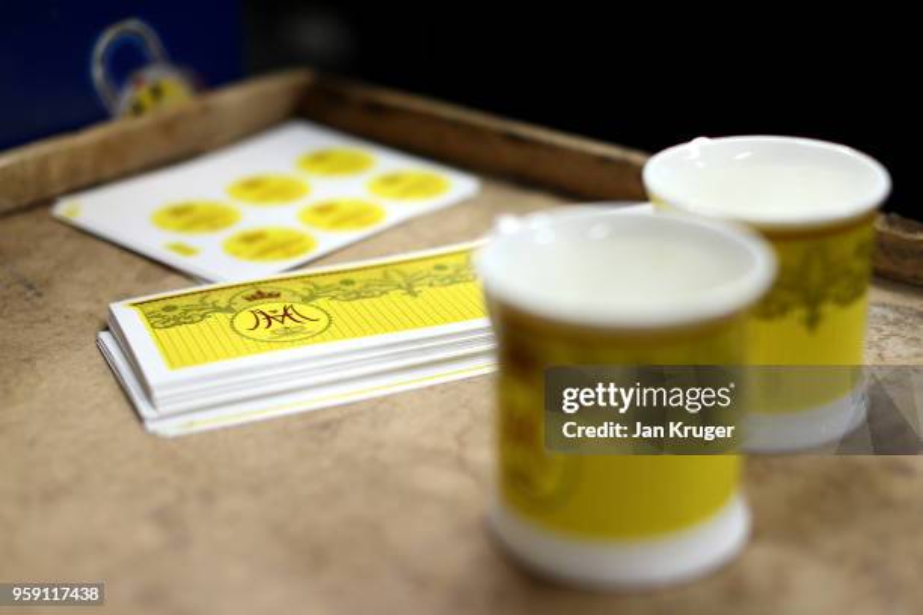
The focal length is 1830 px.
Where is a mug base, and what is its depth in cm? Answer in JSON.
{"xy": [625, 552], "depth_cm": 51.8}
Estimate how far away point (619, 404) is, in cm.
53.5
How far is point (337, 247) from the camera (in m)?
0.752
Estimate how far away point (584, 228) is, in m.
0.543
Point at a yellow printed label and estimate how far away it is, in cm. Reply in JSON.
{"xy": [312, 308], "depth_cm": 66.7}
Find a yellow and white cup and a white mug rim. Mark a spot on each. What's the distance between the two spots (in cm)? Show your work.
Yellow and white cup: pixel (616, 324), depth ≈ 49.5 cm
White mug rim: pixel (759, 222), depth ≈ 55.0 cm
Difference across the image ≈ 5.7 cm
Depth difference = 55.0 − 49.5 = 5.5 cm
Total distance = √(difference across the image² + depth difference²) = √(5.7² + 5.5²) = 7.9 cm
